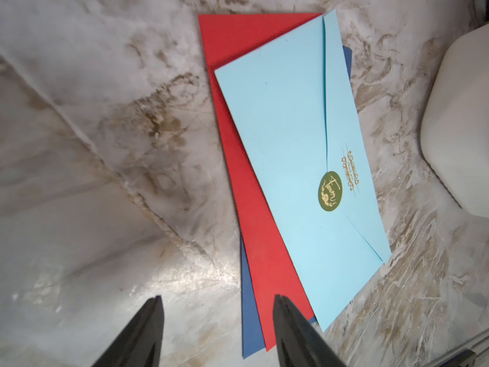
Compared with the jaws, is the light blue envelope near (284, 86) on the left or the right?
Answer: Right.
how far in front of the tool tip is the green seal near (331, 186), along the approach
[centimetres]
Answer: 9.8 cm.
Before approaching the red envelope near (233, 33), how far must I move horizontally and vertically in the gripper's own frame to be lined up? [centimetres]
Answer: Right: 0.9 cm, up: 11.1 cm.
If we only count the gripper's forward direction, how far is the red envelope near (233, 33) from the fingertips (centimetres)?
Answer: 9.0 cm.
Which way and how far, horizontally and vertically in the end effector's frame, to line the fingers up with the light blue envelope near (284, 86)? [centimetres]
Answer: Right: 4.7 cm, up: 8.4 cm.
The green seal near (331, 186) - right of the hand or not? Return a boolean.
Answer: True
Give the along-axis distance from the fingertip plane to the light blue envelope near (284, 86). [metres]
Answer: 0.100 m.
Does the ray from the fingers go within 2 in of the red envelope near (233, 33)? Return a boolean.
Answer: False
